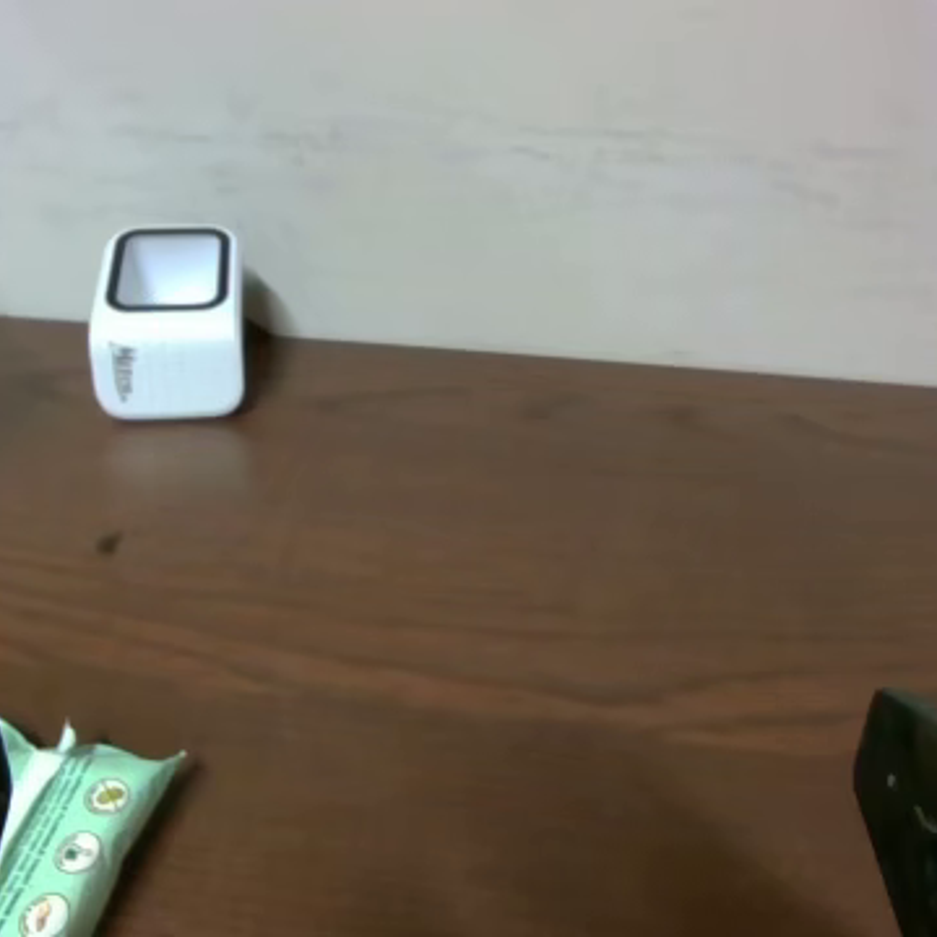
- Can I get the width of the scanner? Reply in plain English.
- It measures about 88 mm.
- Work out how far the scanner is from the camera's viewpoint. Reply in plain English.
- The scanner sits about 486 mm away.
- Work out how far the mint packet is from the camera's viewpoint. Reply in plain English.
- The depth is 247 mm.
